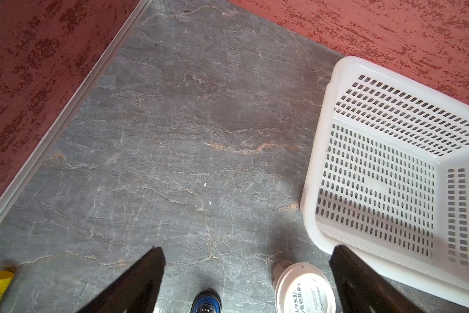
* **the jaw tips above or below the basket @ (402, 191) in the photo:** below
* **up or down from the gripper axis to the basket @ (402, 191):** down
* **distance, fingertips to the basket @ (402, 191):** 15 inches
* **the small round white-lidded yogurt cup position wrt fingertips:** right 3 inches, down 6 inches and forward 3 inches
